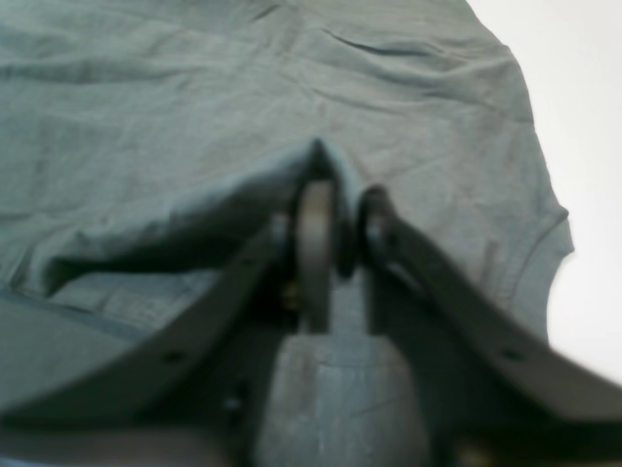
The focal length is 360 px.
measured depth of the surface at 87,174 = 21.0cm.
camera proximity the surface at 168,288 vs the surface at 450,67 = The surface at 168,288.
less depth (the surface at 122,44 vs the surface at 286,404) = The surface at 286,404.
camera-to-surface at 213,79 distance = 23.8cm.
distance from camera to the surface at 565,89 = 24.4cm.
